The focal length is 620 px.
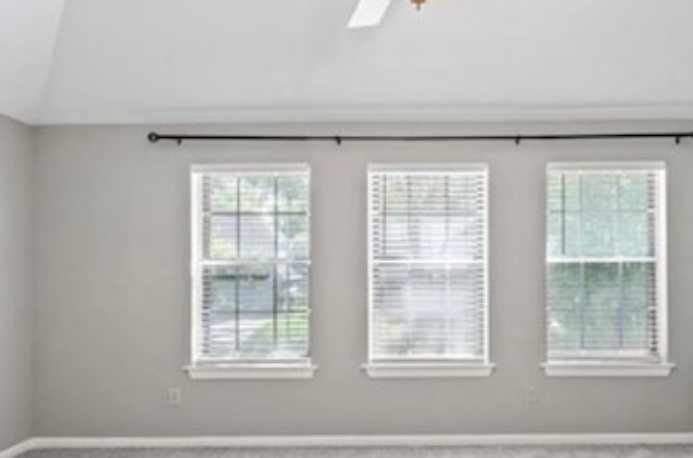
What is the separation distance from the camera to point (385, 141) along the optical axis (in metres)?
4.49

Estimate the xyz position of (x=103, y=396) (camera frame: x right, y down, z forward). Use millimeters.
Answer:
(-1701, 1205, 4682)

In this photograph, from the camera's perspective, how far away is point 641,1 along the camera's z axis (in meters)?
3.55

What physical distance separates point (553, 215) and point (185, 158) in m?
2.69

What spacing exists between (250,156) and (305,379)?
5.43 feet

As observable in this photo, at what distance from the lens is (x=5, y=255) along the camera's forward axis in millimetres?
4532

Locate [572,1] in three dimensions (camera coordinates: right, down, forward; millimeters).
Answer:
(1360, -1361, 3594)

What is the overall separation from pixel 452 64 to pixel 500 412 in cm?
245

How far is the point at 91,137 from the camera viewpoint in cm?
477

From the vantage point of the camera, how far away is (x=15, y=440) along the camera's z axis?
180 inches

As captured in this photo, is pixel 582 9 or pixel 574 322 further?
pixel 574 322

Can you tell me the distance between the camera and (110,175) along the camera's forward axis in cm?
475

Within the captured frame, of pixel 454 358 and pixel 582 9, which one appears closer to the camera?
pixel 582 9

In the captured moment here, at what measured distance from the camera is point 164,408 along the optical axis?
15.2 ft

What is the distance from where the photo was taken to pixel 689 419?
13.4 feet

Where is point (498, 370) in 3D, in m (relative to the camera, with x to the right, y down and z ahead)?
(1.11, 1.02, 4.32)

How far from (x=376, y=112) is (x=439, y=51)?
0.68 meters

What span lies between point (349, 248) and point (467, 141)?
1.15 metres

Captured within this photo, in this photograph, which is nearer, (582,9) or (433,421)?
(582,9)

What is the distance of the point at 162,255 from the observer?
468 cm

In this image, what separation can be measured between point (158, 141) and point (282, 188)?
3.08 ft
